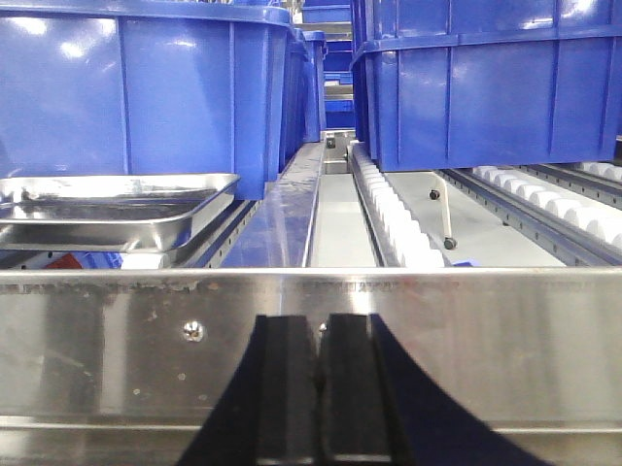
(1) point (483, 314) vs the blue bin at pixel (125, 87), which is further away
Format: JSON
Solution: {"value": "blue bin at pixel (125, 87)"}
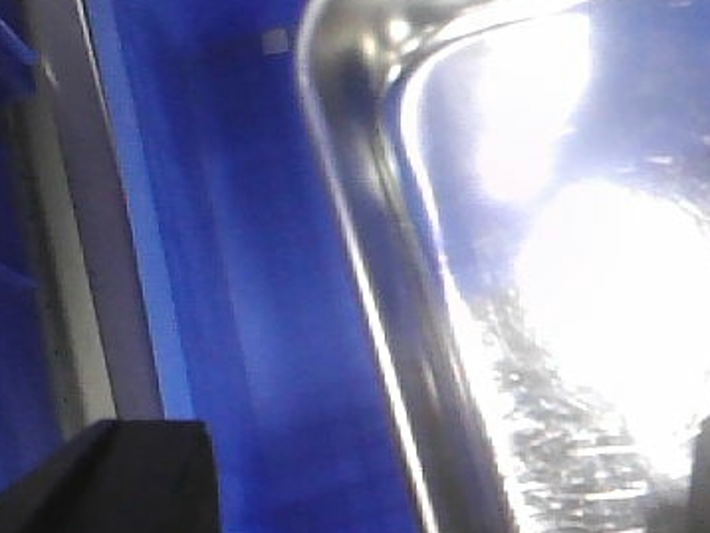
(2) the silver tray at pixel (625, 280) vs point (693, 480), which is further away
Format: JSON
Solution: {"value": "silver tray at pixel (625, 280)"}
